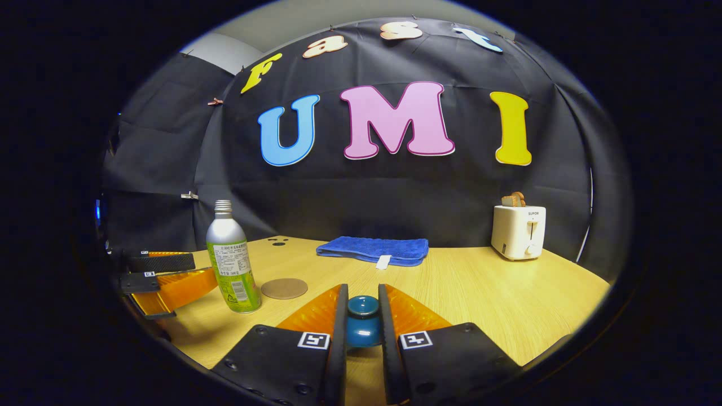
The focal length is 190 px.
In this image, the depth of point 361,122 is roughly 61 cm.
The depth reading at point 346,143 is 65 cm.
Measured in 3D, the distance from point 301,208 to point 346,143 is 39 cm.
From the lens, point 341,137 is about 65 cm away.
